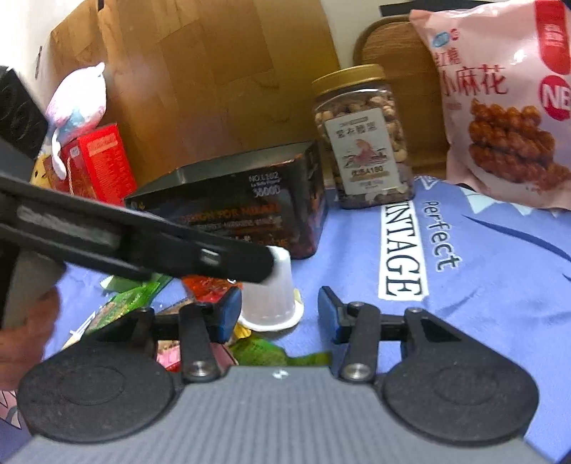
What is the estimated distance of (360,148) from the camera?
0.259 m

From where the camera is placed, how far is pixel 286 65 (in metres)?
0.317

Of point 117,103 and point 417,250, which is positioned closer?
point 417,250

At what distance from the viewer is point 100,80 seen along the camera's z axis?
1.190 feet

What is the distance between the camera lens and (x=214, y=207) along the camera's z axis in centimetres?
23.1

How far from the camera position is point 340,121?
10.09 inches

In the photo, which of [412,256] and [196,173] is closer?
[412,256]

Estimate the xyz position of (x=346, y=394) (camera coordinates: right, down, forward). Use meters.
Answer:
(0.015, 0.036, 0.048)

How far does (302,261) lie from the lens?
0.744 feet

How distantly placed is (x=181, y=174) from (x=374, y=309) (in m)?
0.341

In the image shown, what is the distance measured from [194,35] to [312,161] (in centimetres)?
29.1

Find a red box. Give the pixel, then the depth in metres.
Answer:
(102, 162), 0.394 metres

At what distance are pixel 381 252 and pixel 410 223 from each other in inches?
1.90

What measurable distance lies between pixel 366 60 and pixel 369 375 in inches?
14.14

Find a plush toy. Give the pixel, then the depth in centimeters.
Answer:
(77,104), 32.6 centimeters

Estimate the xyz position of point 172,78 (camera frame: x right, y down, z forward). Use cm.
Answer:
(-17.6, -25.0, 36.9)

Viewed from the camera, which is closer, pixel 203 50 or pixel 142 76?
pixel 203 50

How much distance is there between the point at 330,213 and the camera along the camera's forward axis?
0.297 m

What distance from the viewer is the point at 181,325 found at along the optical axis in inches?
3.04
